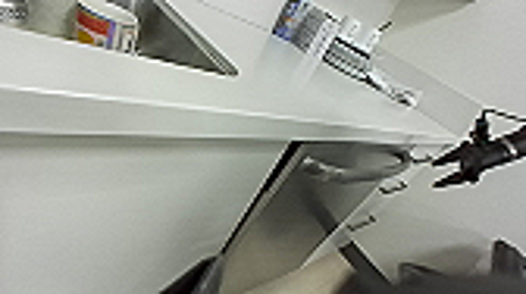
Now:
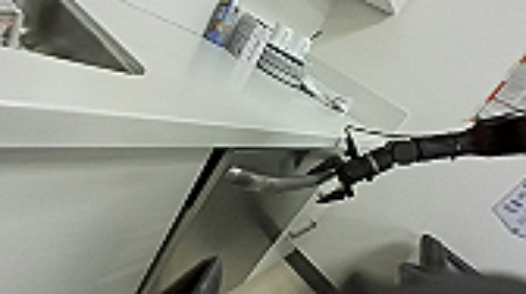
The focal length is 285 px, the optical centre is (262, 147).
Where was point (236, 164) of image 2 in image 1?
[310, 155]
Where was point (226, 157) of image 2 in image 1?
[301, 149]
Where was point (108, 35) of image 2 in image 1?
[202, 39]
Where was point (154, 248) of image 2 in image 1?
[233, 224]
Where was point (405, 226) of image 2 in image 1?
[476, 230]
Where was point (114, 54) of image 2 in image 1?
[208, 56]
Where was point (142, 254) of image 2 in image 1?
[221, 229]
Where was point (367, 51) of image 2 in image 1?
[442, 41]
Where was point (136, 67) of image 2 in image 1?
[227, 67]
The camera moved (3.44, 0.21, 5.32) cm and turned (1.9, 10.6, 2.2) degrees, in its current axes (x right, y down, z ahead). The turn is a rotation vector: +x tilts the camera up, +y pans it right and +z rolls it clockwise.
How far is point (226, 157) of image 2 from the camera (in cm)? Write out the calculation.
Same point in image 1: (301, 149)
Lens distortion: small
Without the rotation = (301, 149) rotated by (-1.9, -10.6, -2.2) degrees = (248, 158)
Parallax in x = 248 - 226 = 22 px
Pixels from centre = 248 - 262 = -14 px
Depth = (focal length * move right - pixels from centre * move ahead) / parallax = (285 * 3.44 - (-14) * 5.32) / 22 = (980.4 - (-74.48)) / 22 = 1054.88 / 22 = 47.9 cm
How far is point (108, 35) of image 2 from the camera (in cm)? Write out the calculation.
Same point in image 1: (202, 39)
Lens distortion: small
Without the rotation = (202, 39) rotated by (-1.9, -10.6, -2.2) degrees = (141, 47)
Parallax in x = 141 - 108 = 33 px
Pixels from centre = 141 - 262 = -121 px
Depth = (focal length * move right - pixels from centre * move ahead) / parallax = (285 * 3.44 - (-121) * 5.32) / 33 = (980.4 - (-643.72)) / 33 = 1624.12 / 33 = 49.2 cm
